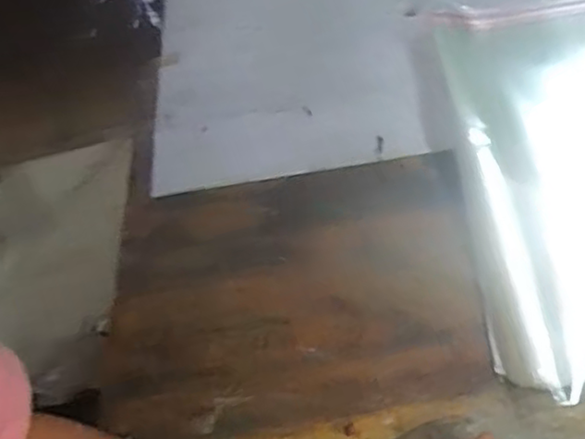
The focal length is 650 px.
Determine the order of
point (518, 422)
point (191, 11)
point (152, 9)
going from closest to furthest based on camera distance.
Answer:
point (518, 422) → point (191, 11) → point (152, 9)

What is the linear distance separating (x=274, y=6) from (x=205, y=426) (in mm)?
435

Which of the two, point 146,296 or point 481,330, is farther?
point 146,296

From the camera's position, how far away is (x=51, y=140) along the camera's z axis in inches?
66.16

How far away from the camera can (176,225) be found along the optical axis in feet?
1.962

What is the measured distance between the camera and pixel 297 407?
1.613 feet

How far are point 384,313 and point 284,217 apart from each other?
0.129m

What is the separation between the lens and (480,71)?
0.599 meters

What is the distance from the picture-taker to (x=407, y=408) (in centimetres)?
47.4

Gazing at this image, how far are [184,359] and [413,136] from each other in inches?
10.62

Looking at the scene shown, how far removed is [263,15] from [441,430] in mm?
467

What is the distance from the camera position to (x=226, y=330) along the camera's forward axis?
1.765ft

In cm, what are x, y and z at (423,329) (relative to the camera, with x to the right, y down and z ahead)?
(10.3, 8.5, 50.3)

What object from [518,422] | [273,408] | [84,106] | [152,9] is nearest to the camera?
[518,422]

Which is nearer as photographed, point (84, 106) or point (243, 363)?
point (243, 363)

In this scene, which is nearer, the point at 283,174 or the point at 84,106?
the point at 283,174

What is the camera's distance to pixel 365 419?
476mm

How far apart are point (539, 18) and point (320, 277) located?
13.34 inches

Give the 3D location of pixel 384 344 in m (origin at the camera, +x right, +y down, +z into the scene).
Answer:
(0.073, 0.095, 0.505)

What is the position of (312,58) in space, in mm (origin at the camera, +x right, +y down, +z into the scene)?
(22, -161, 654)

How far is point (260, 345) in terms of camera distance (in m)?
0.525

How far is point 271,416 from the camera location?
49.1 cm

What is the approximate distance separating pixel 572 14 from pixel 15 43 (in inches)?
54.49
